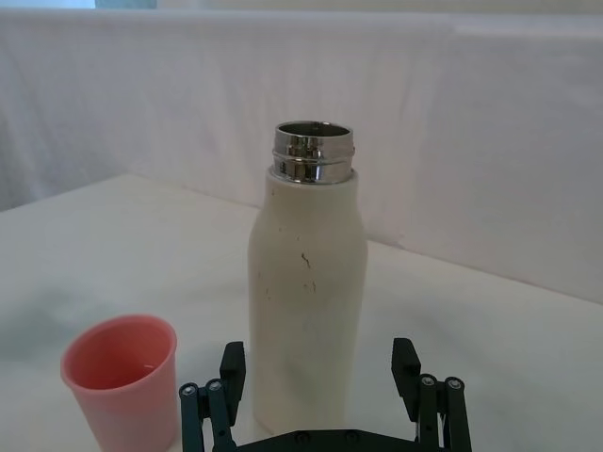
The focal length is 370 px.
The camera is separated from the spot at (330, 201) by 7.1 in.
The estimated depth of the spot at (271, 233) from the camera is 7.5 in.
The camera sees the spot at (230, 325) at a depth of 15.2 in.
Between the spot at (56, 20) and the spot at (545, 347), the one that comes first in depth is the spot at (545, 347).
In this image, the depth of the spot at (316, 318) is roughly 7.9 in.
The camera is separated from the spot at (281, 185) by 7.2 in.
